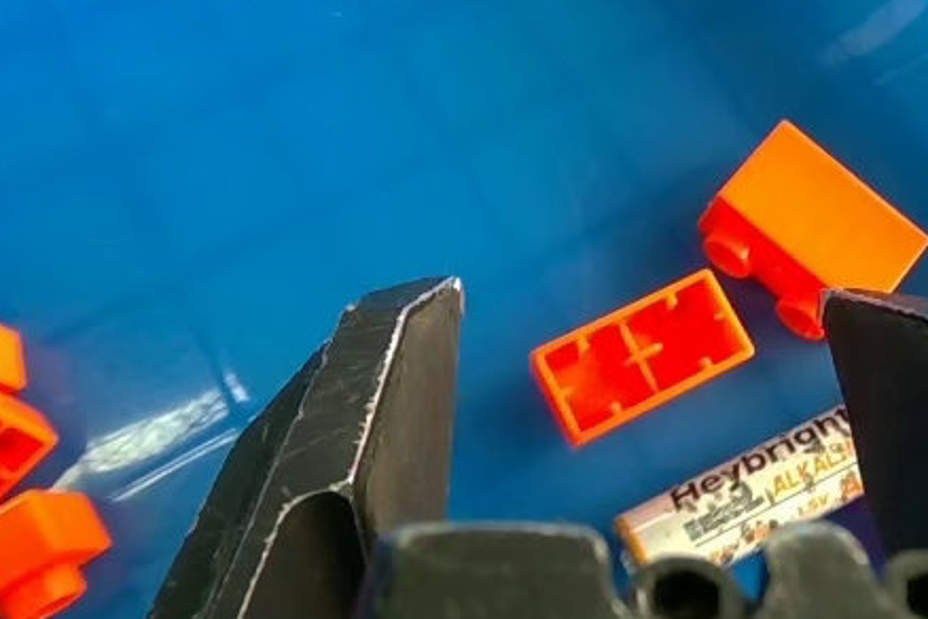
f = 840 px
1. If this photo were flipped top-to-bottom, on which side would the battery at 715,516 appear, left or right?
Right.
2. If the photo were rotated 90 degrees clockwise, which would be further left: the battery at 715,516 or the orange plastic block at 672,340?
The battery.
